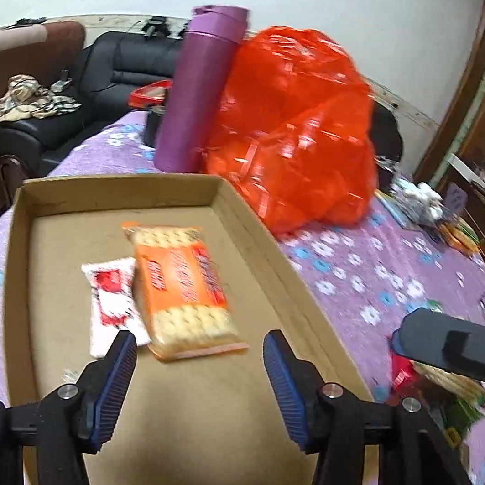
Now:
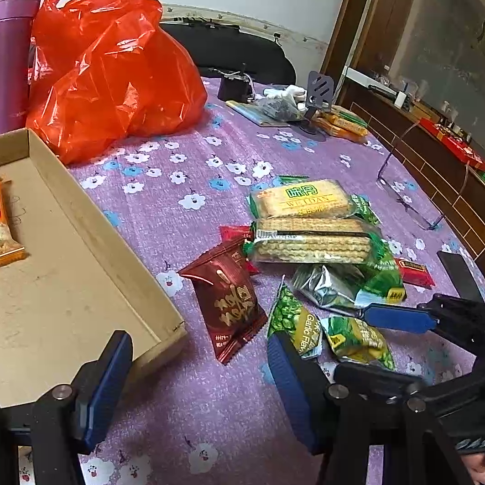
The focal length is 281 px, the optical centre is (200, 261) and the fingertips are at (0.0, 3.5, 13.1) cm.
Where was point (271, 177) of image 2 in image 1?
[422, 299]
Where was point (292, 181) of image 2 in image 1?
[435, 307]
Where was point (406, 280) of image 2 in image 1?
out of view
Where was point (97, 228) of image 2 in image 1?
[324, 344]
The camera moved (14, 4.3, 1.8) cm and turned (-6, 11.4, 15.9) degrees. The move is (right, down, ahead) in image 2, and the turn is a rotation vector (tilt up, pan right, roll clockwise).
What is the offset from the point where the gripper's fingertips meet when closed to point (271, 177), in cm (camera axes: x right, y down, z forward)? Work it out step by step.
In image 1: (422, 299)
Lens distortion: too large to triangulate
Depth by eye ~ 30.4 cm
Right of the camera ~ 8.1 cm
Down from the camera ~ -9.7 cm
From the fingertips = (right, down, depth) - fingertips = (8.1, -9.7, 30.4) - (0.0, 3.5, 13.1) = (8.1, -13.2, 17.3) cm
Between the fingers? no
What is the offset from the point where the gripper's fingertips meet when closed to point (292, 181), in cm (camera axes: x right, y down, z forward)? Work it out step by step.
In image 1: (435, 307)
Lens distortion: too large to triangulate
Depth by eye ~ 30.3 cm
Right of the camera ~ 10.5 cm
Down from the camera ~ -9.2 cm
From the fingertips = (right, down, depth) - fingertips = (10.5, -9.2, 30.3) - (0.0, 3.5, 13.1) = (10.5, -12.7, 17.2) cm
Between the fingers? no
